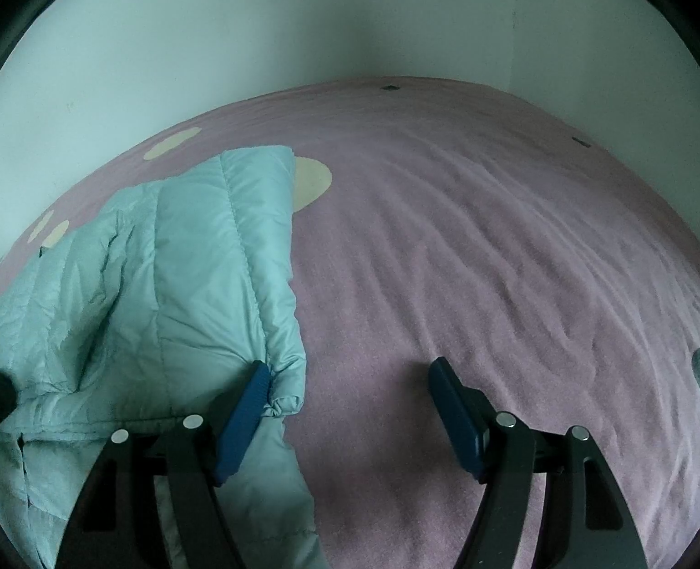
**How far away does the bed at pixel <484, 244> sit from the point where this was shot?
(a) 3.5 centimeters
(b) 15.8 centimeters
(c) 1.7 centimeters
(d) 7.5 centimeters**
b

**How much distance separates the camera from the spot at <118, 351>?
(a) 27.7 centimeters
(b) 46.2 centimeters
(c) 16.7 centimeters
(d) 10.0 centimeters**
d

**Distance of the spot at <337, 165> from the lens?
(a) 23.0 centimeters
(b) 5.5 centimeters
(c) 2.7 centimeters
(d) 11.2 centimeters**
a

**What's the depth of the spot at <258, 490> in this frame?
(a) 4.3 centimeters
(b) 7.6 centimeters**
b

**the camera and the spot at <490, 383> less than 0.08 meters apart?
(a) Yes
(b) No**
b

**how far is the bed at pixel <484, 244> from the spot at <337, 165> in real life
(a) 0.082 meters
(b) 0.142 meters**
b

